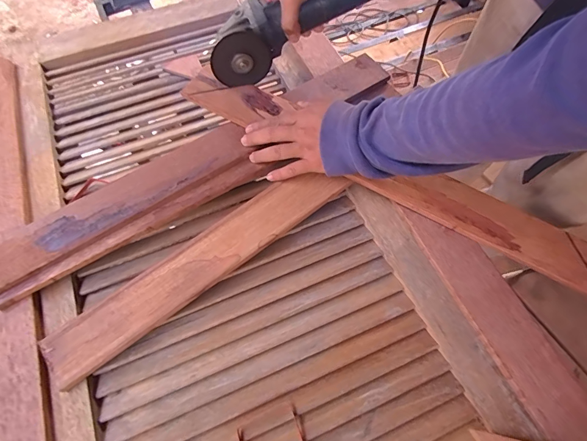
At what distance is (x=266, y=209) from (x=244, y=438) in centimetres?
26.2

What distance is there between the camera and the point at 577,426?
0.353 metres

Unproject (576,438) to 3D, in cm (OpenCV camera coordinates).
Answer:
(27.8, 21.4, 34.8)

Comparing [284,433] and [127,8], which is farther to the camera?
[127,8]

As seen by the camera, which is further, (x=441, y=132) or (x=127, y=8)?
(x=127, y=8)

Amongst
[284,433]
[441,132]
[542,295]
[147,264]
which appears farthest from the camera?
[542,295]

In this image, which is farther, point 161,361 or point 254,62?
point 254,62

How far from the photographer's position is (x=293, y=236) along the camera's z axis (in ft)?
1.591

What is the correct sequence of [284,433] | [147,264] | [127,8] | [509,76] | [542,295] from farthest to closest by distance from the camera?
[127,8] → [542,295] → [147,264] → [284,433] → [509,76]

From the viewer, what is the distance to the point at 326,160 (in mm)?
451

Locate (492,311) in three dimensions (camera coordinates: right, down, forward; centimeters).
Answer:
(23.2, 10.5, 41.2)

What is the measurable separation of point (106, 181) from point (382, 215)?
0.407 metres

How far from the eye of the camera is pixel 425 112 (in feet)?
1.026

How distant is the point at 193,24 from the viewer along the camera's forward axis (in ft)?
2.244

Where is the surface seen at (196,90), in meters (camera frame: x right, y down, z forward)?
(-0.142, -0.190, 0.516)

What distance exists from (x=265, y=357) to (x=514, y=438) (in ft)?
0.876

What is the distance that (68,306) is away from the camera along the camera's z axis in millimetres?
429

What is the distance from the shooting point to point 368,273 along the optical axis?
1.506 ft

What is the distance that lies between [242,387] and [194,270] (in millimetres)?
146

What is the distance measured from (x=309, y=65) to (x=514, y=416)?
563 mm

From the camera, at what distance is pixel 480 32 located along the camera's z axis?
1.698ft

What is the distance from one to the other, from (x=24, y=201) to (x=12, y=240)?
0.085 m

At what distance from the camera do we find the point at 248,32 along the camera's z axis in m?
0.476
